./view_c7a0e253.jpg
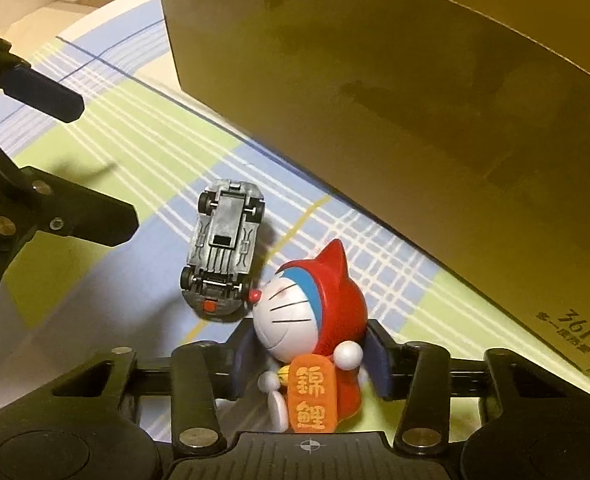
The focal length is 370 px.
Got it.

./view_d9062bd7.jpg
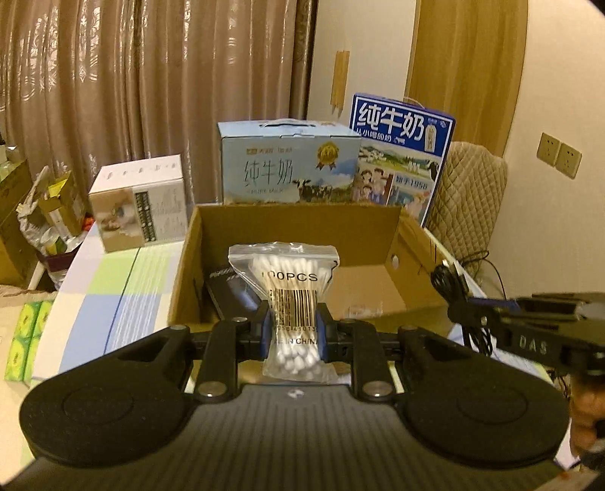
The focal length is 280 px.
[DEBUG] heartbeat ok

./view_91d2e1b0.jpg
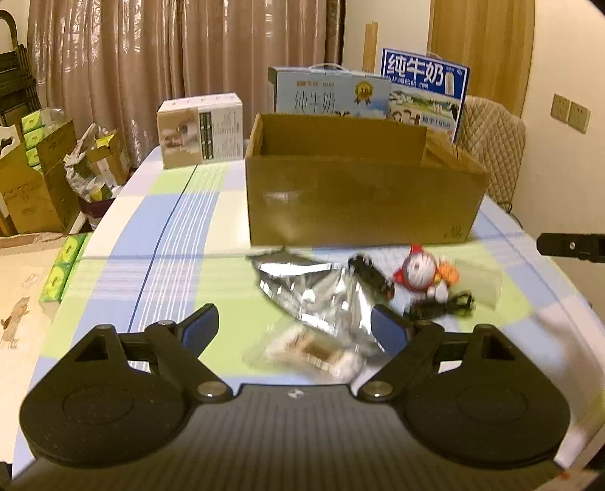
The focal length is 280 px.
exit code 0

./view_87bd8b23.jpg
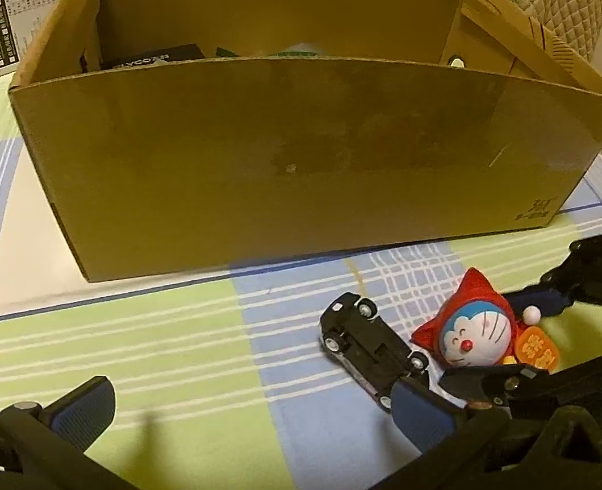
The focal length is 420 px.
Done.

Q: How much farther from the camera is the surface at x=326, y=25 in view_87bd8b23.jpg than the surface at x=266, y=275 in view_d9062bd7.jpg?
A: 184 mm
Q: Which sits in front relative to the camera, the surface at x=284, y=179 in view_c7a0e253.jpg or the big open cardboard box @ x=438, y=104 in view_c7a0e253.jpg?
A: The big open cardboard box @ x=438, y=104 in view_c7a0e253.jpg
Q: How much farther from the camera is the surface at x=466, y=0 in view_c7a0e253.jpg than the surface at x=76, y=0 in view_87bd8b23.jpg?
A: 58 mm
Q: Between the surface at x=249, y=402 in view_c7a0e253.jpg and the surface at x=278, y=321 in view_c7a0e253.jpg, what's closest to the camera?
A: The surface at x=278, y=321 in view_c7a0e253.jpg
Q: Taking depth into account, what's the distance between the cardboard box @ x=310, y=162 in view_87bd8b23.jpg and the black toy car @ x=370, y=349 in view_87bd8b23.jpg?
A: 91 mm
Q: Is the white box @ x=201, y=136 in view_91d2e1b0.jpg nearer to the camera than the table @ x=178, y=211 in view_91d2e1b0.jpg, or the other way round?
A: The table
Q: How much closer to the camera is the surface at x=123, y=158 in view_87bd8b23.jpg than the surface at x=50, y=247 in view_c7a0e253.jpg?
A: 39 mm
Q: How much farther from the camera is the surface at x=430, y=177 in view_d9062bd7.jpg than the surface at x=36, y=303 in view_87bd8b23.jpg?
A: 366 mm
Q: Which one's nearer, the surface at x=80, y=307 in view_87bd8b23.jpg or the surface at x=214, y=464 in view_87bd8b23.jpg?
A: The surface at x=214, y=464 in view_87bd8b23.jpg
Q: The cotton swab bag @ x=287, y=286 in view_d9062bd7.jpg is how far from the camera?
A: 152 mm
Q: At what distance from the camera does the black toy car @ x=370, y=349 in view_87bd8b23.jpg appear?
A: 196 mm
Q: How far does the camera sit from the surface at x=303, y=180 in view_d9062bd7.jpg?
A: 539 mm
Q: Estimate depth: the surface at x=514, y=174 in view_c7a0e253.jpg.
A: 119 mm
